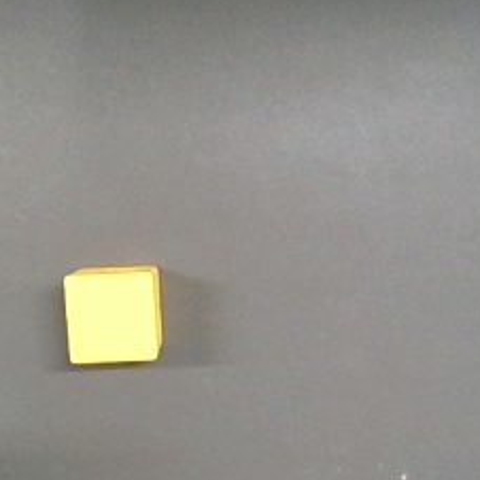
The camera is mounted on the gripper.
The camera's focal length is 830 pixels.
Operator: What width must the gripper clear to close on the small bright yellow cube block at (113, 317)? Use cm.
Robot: 5.2 centimetres
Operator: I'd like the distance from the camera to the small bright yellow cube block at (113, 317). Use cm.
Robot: 46.0 centimetres
